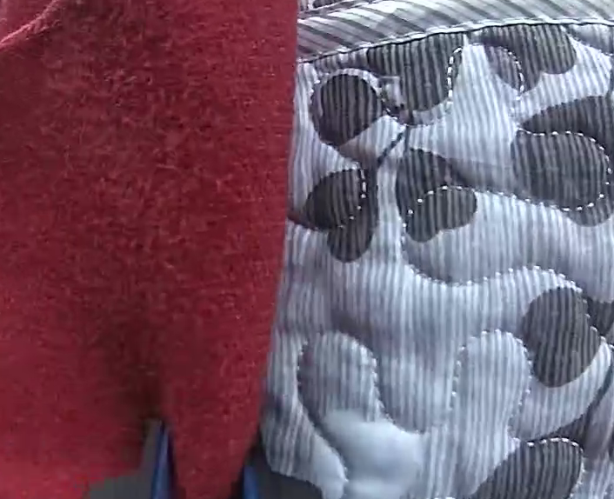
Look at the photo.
Question: Give me the difference in range between the point at (13, 337) and the point at (588, 305), the first being farther.
A: 1.8 cm
B: 3.8 cm
Answer: B

Question: What distance is there between the point at (430, 202) and the point at (588, 305)?
A: 4.0 cm
B: 6.2 cm
Answer: A

Question: Give me the range from the camera to the point at (98, 261).
A: 7.1 cm
B: 12.6 cm
Answer: B

Question: Which of the point at (397, 336) and the point at (19, 111) is at the greater distance from the camera?
A: the point at (19, 111)
B: the point at (397, 336)
Answer: A

Question: Estimate how far from the lens the point at (430, 202) is.
A: 11.1 cm
B: 4.7 cm
C: 3.1 cm
D: 7.2 cm
Answer: A

Question: Can you measure the point at (19, 111) to the point at (13, 337)?
A: 14.3 cm
B: 29.4 cm
C: 60.5 cm
D: 7.0 cm
Answer: D

Question: How far is the point at (98, 261) located from the point at (459, 280)?
A: 14.0 cm
B: 37.4 cm
C: 8.6 cm
D: 22.9 cm
Answer: C

Question: How far back from the lens is the point at (459, 280)?
A: 44.5 cm
B: 17.2 cm
C: 27.7 cm
D: 10.7 cm
Answer: D

